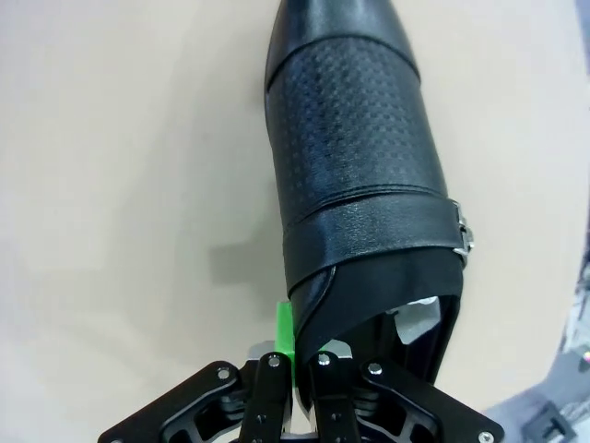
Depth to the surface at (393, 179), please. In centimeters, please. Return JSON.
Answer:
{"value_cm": 10.2}
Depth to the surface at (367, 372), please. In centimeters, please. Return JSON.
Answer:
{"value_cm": 9.3}
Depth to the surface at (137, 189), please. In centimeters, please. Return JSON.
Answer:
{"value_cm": 20.2}
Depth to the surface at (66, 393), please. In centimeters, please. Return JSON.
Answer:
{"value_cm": 23.8}
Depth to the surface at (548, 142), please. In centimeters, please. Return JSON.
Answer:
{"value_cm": 23.8}
